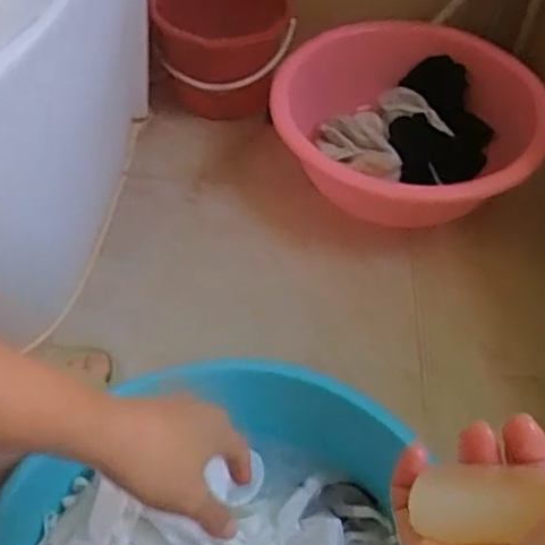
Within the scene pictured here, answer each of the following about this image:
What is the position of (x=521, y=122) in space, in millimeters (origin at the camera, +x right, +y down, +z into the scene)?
(365, -219, 990)

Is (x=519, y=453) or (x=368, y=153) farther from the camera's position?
(x=368, y=153)

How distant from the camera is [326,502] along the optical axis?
2.128ft

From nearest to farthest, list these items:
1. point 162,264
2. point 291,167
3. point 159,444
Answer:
point 159,444 → point 162,264 → point 291,167

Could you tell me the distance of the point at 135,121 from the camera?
106.5 centimetres

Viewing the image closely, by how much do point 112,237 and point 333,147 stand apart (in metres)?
0.346

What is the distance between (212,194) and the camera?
3.341 feet

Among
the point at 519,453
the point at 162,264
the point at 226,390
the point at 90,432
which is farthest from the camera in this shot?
the point at 162,264

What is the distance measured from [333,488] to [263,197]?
1.598 ft

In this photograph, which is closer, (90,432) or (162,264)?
(90,432)

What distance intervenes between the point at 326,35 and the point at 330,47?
0.017 meters

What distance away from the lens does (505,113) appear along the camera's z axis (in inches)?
40.08

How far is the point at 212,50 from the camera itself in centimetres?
100.0

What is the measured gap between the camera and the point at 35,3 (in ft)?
1.670

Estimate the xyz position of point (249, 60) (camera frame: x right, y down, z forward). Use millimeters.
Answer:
(-34, -313, 1002)

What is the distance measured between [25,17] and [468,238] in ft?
2.086

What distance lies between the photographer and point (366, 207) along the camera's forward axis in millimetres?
862

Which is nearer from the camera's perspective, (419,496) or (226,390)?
(419,496)

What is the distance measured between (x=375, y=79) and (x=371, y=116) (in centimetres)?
6.5

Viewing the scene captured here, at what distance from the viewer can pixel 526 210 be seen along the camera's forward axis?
917 millimetres

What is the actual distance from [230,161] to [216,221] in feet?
0.386

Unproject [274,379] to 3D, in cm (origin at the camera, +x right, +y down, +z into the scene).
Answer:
(0.2, 9.7, 61.7)

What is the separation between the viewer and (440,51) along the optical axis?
1007 mm
